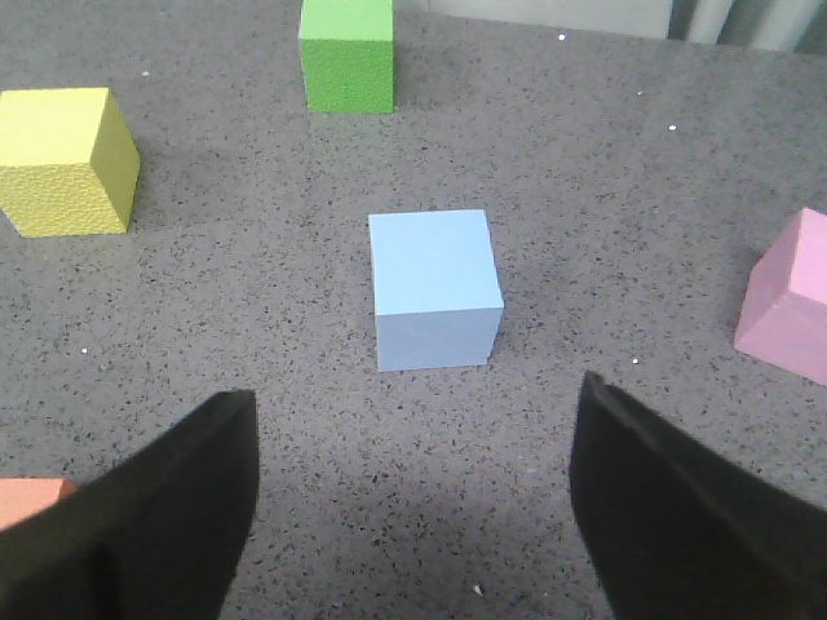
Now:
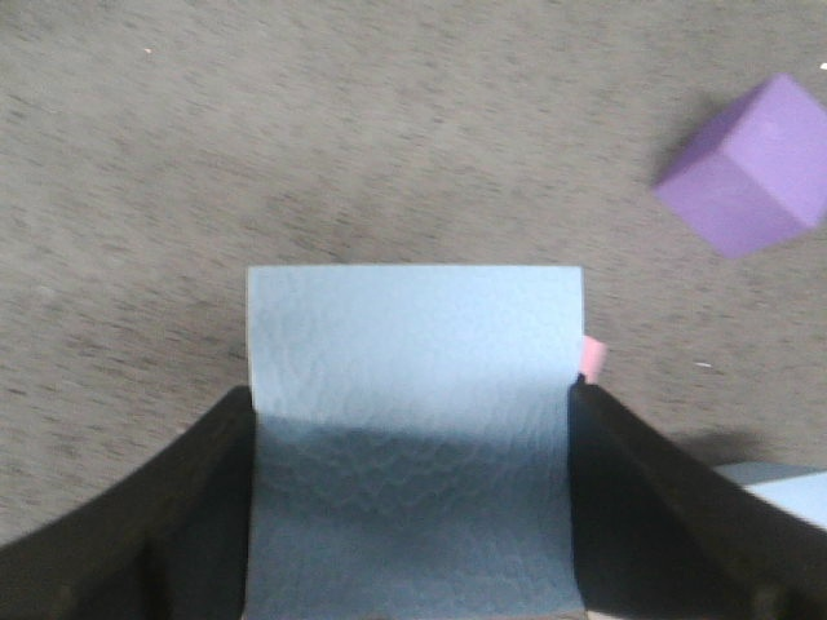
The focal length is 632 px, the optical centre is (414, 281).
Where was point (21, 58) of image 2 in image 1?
[428, 119]
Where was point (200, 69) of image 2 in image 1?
[541, 123]
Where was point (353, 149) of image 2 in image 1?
[657, 167]
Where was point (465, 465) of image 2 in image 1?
out of view
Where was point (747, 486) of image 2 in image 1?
out of view
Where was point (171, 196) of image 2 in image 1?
[531, 193]
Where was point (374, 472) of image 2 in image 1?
out of view
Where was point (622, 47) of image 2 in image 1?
out of view
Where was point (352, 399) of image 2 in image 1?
out of view
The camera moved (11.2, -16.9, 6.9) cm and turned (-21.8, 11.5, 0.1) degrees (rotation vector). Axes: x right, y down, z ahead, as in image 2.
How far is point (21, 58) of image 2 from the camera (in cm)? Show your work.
Same point in image 1: (428, 119)
Lens distortion: small
With the camera's turn undone = (428, 119) rotated by (21.8, -11.5, -0.1) degrees = (287, -188)
Parallax in x = 287 - 21 = 266 px
Pixels from centre = 287 - 414 = -127 px
Depth = (focal length * move right - pixels from centre * move ahead) / parallax = (632 * 11.2 - (-127) * 6.9) / 266 = (7078.4 - (-876.3)) / 266 = 7954.7 / 266 = 29.9 cm
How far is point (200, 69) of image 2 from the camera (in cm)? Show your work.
Same point in image 1: (541, 123)
Lens distortion: small
With the camera's turn undone = (541, 123) rotated by (21.8, -11.5, -0.1) degrees = (422, -169)
Parallax in y = -169 - 69 = -238 px
Pixels from centre = -169 - 281 = -450 px
Depth = (focal length * move down - pixels from centre * move ahead) / parallax = (632 * (-16.9) - (-450) * 6.9) / (-238) = (-10680.8 - (-3105)) / (-238) = -7575.8 / (-238) = 31.8 cm
